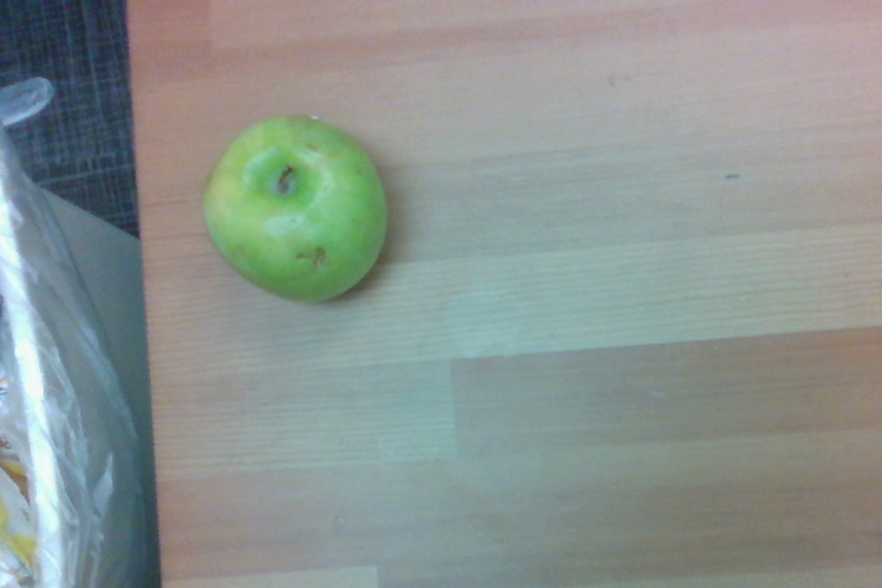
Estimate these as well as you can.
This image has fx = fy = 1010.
Out of the white waste bin and the light yellow-green apple, the one further from the camera is the white waste bin.
The true width of the light yellow-green apple is 0.071 m.
As the crow flies, the white waste bin near (x=49, y=469) to the light yellow-green apple near (x=295, y=206) is 0.239 m.
